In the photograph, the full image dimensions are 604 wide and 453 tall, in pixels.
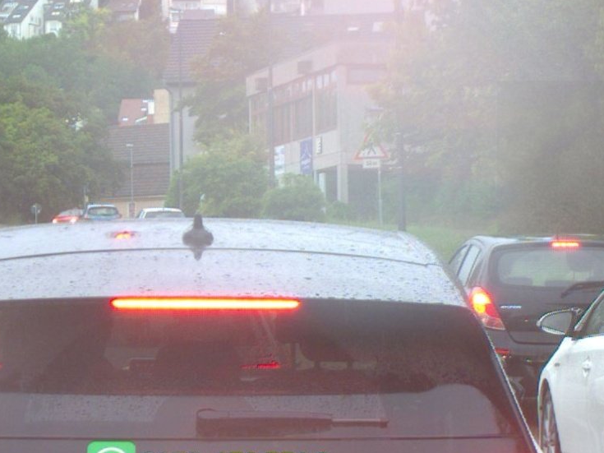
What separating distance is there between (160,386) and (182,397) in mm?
52

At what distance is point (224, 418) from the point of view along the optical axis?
5.76 m

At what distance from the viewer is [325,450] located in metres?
5.78

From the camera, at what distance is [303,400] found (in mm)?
5767

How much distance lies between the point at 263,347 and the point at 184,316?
0.59ft

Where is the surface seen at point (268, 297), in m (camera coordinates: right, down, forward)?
(-0.07, 0.14, 5.81)

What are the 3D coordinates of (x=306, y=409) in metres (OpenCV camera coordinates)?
(0.01, 0.37, 5.77)

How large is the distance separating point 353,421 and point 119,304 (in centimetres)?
55

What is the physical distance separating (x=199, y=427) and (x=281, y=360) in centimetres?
23

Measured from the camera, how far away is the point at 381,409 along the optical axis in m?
5.83

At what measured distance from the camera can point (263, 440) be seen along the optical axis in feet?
19.0

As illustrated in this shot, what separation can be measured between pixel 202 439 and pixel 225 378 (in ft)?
0.44

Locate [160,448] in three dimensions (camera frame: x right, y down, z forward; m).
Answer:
(-0.29, 0.45, 5.77)

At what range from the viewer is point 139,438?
18.9 feet

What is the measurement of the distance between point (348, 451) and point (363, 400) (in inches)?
4.3

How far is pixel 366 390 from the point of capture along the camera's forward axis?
5.81 m

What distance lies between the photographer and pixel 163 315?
583cm

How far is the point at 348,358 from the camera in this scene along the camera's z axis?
5.81 m
